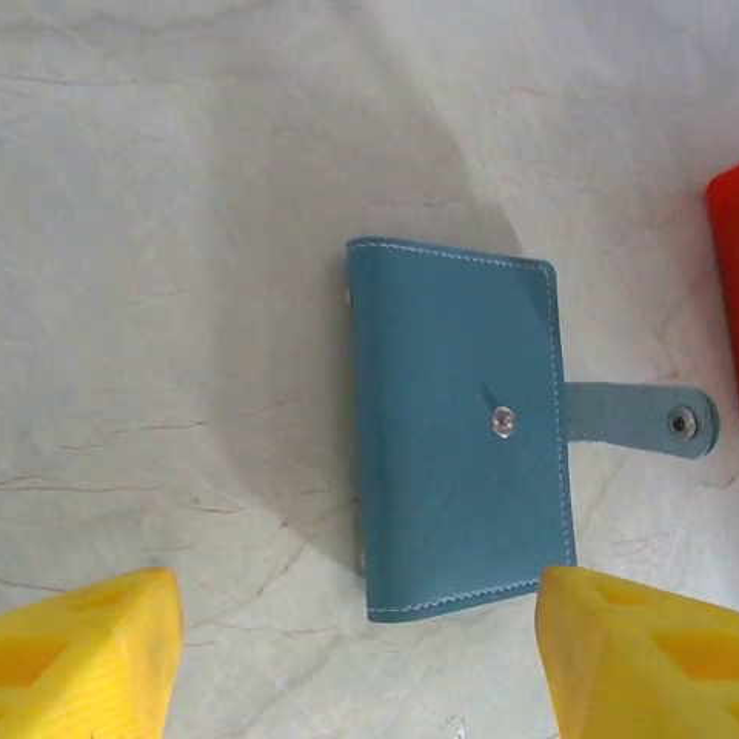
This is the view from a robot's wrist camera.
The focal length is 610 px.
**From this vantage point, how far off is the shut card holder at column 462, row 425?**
17.6 centimetres

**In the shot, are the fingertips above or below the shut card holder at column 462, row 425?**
below

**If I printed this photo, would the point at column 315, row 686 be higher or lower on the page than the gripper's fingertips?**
lower

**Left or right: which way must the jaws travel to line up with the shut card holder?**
right

